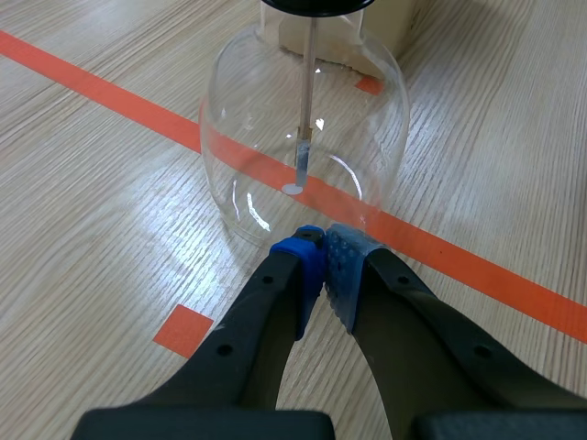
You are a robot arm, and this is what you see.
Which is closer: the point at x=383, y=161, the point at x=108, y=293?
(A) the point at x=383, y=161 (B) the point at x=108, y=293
B
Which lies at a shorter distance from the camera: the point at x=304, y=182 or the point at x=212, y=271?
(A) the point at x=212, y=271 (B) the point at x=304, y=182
A
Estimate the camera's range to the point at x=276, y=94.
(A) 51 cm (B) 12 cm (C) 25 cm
C
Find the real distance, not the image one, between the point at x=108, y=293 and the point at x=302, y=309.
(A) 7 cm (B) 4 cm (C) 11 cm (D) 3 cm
C
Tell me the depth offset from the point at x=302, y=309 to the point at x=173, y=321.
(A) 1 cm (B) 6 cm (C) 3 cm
B
